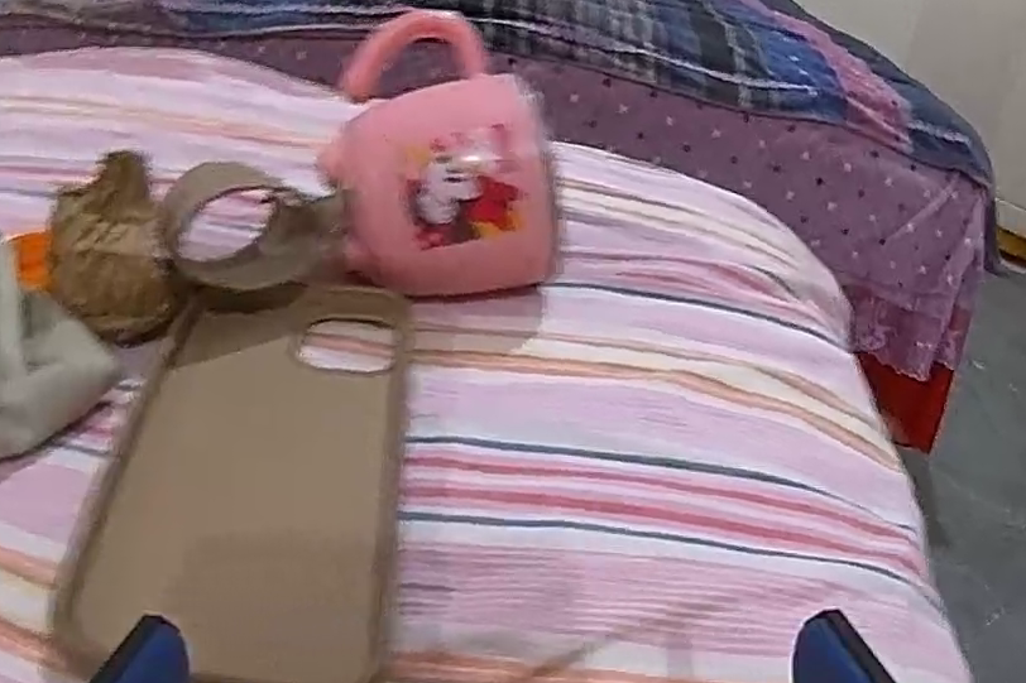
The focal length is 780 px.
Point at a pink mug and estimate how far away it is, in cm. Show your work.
Pixel: (445, 172)
Opposite edges: (320, 168), (546, 140)
Size in pixels = sqrt((546 - 320)**2 + (168 - 140)**2) = 228 px
Real size ~ 7.5 cm
Distance = focal length * real size / size in pixels = 780 * 7.5 / 228 = 25.7 cm
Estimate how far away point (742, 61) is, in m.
0.78
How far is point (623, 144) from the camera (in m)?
0.79
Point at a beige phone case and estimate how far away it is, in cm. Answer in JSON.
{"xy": [241, 514], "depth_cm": 18.1}
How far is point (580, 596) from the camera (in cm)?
17.6
